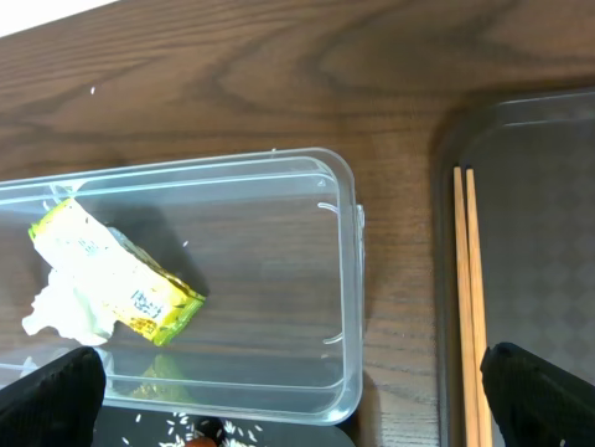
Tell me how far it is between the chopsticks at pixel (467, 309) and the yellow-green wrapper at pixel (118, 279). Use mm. about 243 mm
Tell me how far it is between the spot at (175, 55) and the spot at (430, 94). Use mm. about 214 mm
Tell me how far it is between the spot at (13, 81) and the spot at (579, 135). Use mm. about 492 mm
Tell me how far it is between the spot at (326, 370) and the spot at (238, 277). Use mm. about 94 mm
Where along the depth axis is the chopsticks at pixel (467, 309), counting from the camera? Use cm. about 25.6 cm
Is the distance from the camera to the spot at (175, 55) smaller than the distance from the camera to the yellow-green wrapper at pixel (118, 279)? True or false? false
